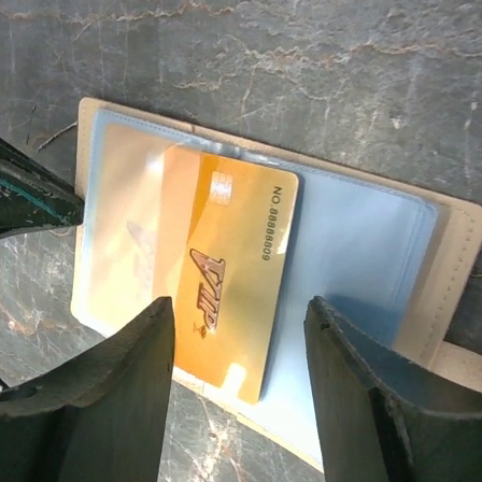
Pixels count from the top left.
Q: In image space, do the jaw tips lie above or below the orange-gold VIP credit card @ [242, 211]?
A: below
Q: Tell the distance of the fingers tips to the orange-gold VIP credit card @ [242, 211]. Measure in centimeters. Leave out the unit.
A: 3.2
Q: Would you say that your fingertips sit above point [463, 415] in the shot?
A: yes
